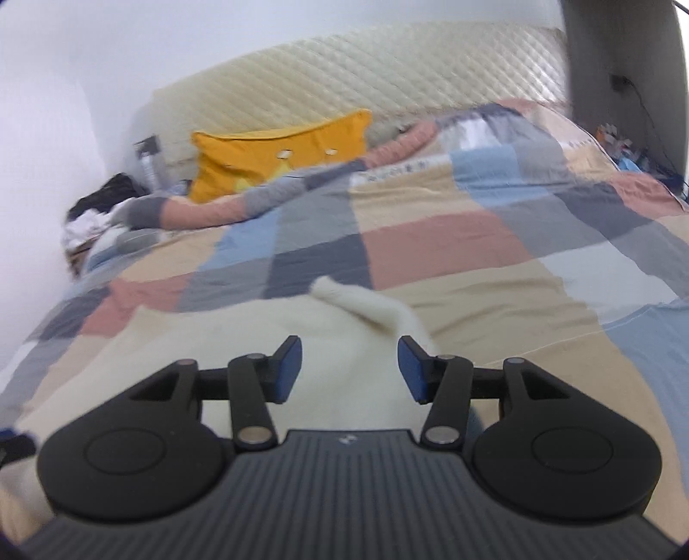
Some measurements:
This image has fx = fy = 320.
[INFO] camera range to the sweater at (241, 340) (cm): 31
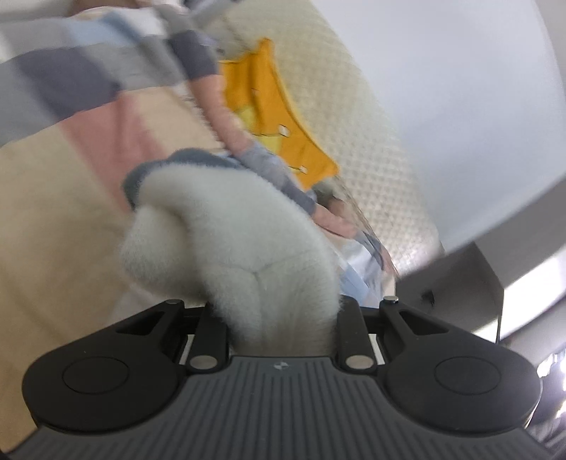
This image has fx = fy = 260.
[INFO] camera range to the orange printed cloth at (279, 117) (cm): 97
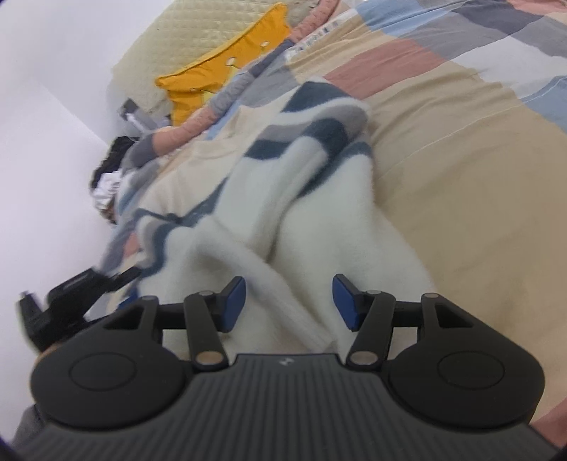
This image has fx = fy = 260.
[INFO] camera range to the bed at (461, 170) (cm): 19
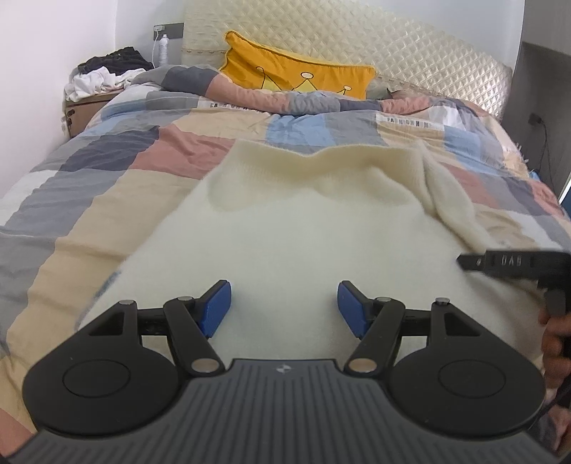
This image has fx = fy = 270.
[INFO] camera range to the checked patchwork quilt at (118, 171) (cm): 39
